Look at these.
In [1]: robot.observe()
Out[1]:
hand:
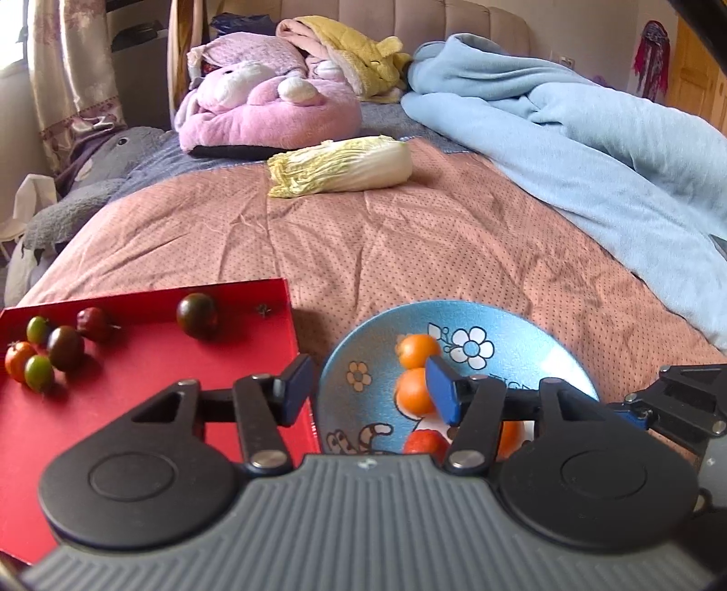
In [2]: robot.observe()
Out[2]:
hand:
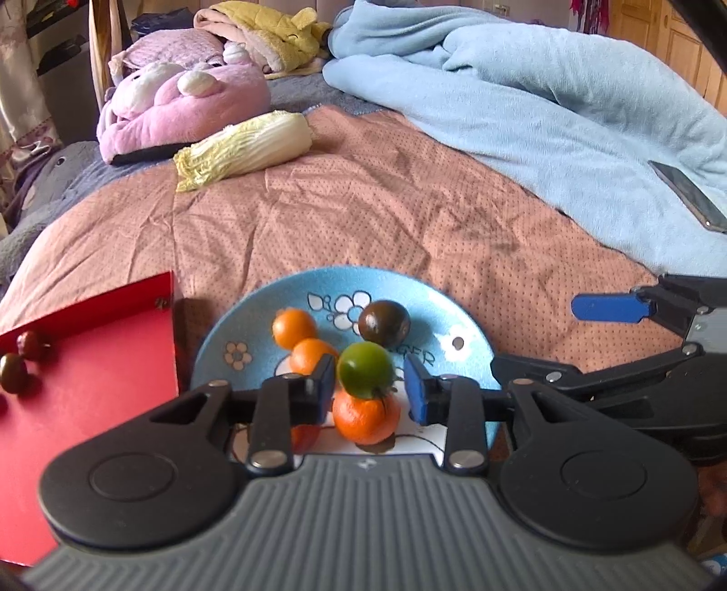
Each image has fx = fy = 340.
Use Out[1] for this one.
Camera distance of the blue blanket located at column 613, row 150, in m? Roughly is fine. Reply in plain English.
That's 0.43m.
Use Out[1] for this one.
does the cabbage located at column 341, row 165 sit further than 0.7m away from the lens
no
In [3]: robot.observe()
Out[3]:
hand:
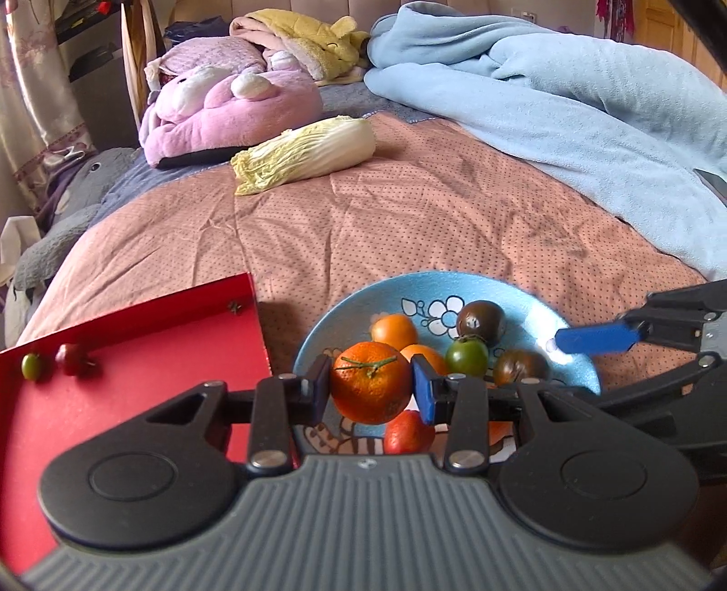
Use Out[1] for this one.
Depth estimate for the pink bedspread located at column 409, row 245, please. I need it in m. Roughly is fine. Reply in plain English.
Roughly 0.37m.
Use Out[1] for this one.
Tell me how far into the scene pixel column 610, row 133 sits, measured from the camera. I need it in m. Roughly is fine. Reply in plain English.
I'd say 0.42m.
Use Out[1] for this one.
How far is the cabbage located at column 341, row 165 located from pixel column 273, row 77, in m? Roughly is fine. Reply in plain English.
I'd say 0.28m.
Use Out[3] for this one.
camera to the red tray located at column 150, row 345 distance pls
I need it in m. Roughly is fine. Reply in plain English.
0.25m from the camera.
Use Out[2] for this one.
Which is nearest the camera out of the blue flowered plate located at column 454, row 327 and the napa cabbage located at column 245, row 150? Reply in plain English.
The blue flowered plate is closer to the camera.
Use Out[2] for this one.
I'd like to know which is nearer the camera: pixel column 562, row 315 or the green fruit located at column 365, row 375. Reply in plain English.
The green fruit located at column 365, row 375 is closest.
